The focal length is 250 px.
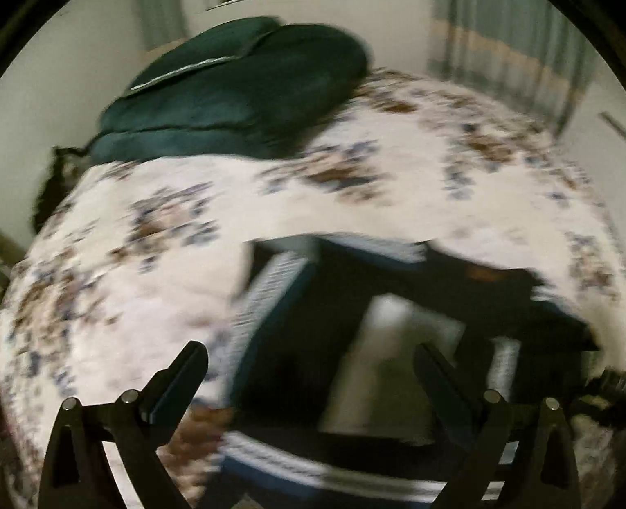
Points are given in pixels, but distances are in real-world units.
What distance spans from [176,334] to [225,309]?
0.086 m

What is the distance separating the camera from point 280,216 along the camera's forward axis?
415 millimetres

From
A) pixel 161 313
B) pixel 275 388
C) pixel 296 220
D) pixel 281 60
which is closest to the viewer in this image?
pixel 275 388

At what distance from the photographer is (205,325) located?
1.019 ft

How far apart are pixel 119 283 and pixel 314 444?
1.363 feet

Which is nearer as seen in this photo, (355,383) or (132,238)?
(355,383)

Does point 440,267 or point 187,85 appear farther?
point 187,85

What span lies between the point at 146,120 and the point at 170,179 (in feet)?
0.897

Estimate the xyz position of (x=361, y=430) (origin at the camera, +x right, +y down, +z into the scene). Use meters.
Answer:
(0.052, 0.188, 0.214)

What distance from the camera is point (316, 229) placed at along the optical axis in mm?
391

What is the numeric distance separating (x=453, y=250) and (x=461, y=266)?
0.030 metres

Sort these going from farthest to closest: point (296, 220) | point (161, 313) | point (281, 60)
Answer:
point (281, 60) > point (296, 220) > point (161, 313)

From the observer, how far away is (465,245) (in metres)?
0.359

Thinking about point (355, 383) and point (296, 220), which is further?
point (296, 220)

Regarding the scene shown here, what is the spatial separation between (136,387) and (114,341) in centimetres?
9.3

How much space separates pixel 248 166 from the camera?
0.512m

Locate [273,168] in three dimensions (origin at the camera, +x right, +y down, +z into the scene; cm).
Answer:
(-8.3, -17.9, 49.5)

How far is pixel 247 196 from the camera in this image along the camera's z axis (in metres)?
0.453

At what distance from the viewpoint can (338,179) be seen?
1.520 feet

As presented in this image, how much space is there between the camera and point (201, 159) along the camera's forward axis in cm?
55.4

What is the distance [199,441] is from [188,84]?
77.2cm

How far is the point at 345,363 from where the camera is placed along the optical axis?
10.33 inches

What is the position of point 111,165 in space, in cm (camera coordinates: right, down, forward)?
(-73.9, -34.2, 64.9)
